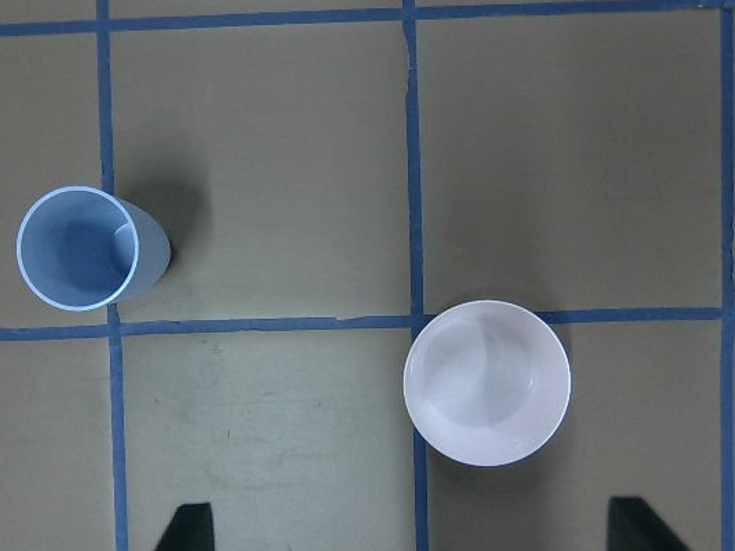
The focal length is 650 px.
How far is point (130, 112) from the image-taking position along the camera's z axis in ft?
1.662

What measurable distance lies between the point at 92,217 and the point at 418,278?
0.814 feet

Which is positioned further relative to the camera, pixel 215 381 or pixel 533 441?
pixel 215 381

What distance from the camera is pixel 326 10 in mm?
502

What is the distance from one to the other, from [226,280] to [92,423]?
158mm

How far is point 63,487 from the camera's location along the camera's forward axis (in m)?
0.512

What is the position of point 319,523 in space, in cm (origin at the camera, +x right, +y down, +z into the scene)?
(-3.8, 19.8, 51.1)

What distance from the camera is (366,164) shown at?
0.505 meters

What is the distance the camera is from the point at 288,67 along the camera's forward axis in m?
0.504

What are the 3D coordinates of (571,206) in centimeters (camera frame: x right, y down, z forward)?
(15.8, -5.3, 50.4)

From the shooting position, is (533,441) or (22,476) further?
(22,476)

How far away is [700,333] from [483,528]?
0.747 ft

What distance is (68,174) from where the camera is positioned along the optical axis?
0.508 metres

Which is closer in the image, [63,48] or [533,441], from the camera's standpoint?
[533,441]

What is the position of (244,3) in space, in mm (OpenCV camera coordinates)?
(-96, -212, 503)

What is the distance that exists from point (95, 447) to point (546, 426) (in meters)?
0.351

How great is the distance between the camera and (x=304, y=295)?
508 millimetres

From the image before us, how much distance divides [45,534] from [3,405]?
0.361 ft

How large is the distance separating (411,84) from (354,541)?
14.31 inches

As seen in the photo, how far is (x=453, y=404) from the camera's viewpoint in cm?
50.4

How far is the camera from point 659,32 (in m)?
0.500
